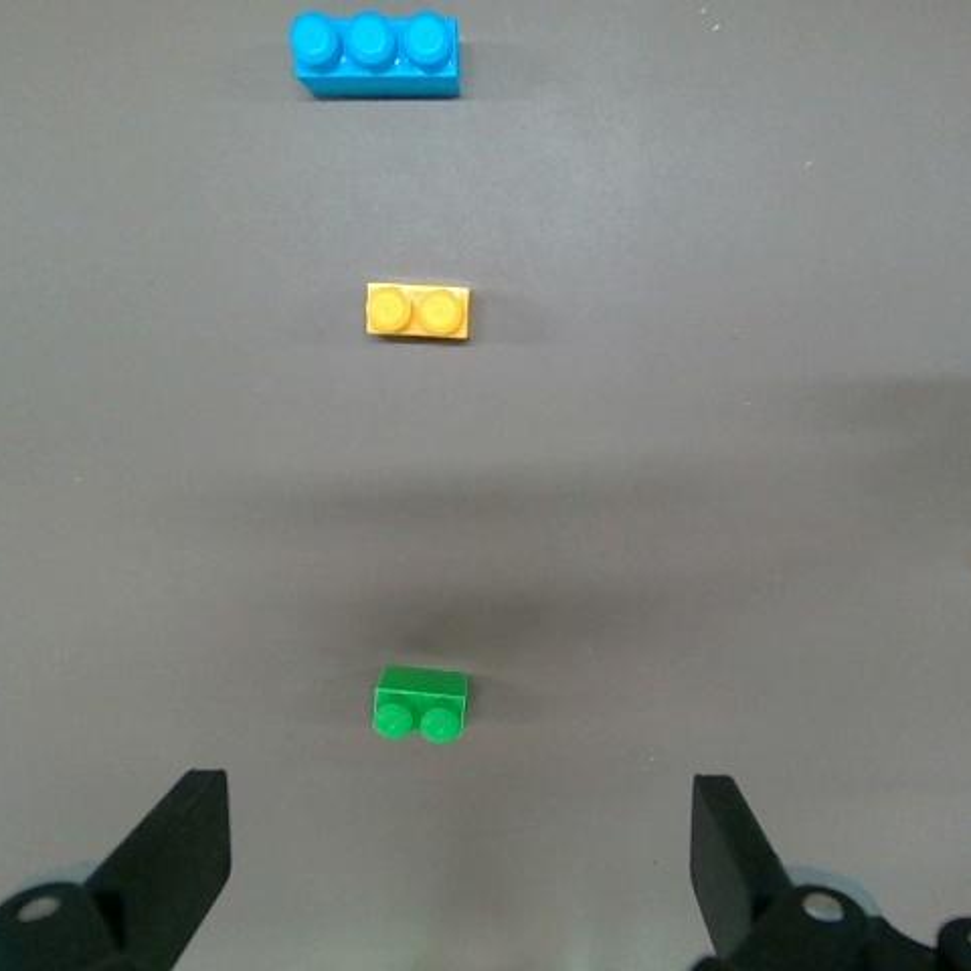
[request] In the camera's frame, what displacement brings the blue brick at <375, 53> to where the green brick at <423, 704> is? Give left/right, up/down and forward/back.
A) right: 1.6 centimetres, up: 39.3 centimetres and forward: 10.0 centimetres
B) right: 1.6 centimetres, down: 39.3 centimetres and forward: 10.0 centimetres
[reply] B
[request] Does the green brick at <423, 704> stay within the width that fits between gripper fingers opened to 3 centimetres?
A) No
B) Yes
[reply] A
